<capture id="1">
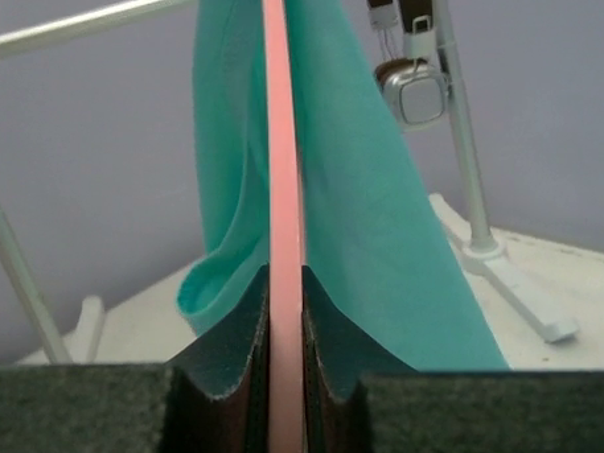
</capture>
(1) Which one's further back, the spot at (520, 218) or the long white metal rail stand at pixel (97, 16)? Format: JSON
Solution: {"value": "spot at (520, 218)"}
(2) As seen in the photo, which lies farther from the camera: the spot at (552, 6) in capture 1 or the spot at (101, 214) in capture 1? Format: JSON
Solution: {"value": "spot at (101, 214) in capture 1"}
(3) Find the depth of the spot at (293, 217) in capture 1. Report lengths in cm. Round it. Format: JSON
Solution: {"value_cm": 13}
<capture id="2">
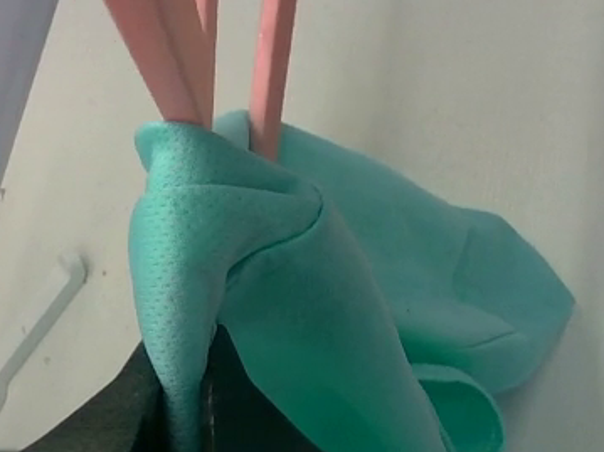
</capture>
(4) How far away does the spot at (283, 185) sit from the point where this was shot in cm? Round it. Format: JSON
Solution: {"value_cm": 14}
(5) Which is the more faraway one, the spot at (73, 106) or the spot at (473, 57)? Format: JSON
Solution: {"value": "spot at (73, 106)"}
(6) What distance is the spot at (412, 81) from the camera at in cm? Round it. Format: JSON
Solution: {"value_cm": 58}
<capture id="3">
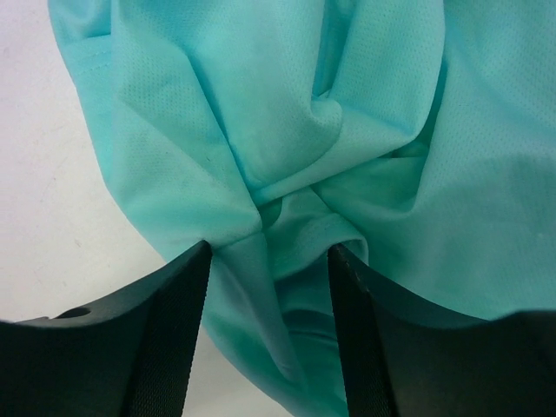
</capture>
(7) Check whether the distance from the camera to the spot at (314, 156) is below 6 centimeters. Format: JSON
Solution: {"value": false}
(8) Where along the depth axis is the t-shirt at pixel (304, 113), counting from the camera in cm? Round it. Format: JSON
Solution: {"value_cm": 11}
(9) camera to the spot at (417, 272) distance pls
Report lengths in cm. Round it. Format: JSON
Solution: {"value_cm": 14}
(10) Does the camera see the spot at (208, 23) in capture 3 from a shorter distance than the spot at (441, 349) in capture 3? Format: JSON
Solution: {"value": false}
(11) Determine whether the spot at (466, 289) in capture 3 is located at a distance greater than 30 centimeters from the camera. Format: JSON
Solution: {"value": false}
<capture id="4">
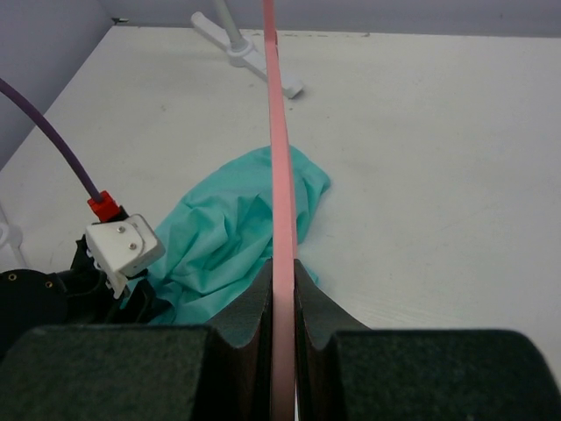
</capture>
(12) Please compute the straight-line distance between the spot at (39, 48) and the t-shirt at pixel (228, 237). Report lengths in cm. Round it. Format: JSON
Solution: {"value_cm": 72}
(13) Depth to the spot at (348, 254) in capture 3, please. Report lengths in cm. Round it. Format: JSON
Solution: {"value_cm": 13}
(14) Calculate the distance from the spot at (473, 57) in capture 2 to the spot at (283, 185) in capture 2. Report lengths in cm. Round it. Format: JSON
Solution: {"value_cm": 47}
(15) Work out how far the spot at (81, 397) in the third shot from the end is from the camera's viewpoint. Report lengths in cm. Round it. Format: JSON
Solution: {"value_cm": 61}
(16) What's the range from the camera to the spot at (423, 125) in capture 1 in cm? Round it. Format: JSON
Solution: {"value_cm": 56}
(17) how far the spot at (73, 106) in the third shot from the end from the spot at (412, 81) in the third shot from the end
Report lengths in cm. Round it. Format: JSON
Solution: {"value_cm": 41}
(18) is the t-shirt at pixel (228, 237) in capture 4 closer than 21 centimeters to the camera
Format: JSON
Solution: {"value": false}
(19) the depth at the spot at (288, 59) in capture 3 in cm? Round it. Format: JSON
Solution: {"value_cm": 11}
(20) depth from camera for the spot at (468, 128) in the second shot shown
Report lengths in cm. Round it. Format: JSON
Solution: {"value_cm": 55}
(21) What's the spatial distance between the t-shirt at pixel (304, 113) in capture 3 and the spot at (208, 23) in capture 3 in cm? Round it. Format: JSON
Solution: {"value_cm": 6}
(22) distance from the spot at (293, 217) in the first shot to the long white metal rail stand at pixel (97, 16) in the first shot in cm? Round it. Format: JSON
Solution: {"value_cm": 48}
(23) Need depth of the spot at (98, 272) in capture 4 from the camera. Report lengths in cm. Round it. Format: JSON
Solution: {"value_cm": 32}
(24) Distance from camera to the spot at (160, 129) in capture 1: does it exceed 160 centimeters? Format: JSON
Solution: {"value": false}
